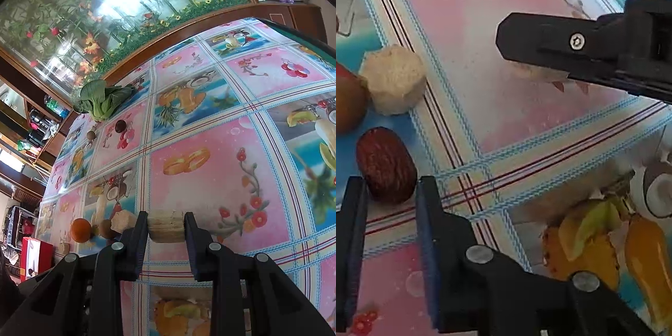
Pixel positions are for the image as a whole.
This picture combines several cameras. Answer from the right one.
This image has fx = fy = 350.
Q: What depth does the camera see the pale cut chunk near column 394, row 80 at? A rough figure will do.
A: 12 cm
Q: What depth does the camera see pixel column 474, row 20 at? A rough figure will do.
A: 16 cm
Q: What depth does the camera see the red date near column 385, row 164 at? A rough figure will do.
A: 11 cm
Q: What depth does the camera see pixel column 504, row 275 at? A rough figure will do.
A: 8 cm
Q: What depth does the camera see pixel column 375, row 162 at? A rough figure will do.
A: 11 cm
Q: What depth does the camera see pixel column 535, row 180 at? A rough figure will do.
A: 14 cm
